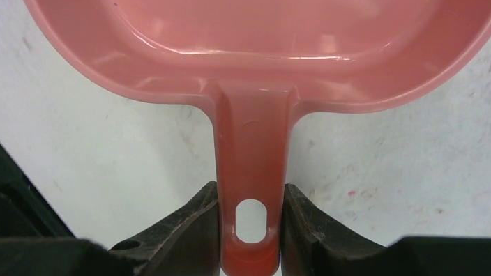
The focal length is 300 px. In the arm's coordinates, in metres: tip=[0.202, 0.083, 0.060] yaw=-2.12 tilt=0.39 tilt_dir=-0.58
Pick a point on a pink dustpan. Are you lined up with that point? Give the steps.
Pink dustpan: at (266, 54)
Spot straight below the gripper: (250, 190)
Gap right in the image ~ 0.007 m
Gap up in the image ~ 0.063 m
Image right, in the arm's axes = (cos(yaw), sin(yaw)) = (cos(-2.12), sin(-2.12)) = (-0.522, -0.853)
Image up, in the arm's axes = (-sin(yaw), cos(yaw)) = (0.853, -0.522)
Move = gap right * image right + gap up * image up = 0.007 * (-0.522, -0.853) + 0.063 * (0.853, -0.522) = (0.050, -0.039) m
Target = tip + move = (0.202, 0.083) + (0.050, -0.039) = (0.252, 0.044) m
Length of the move = sqrt(0.050**2 + (-0.039)**2) = 0.063 m
Lined up (within 0.02 m)? 0.063 >= 0.02, so no
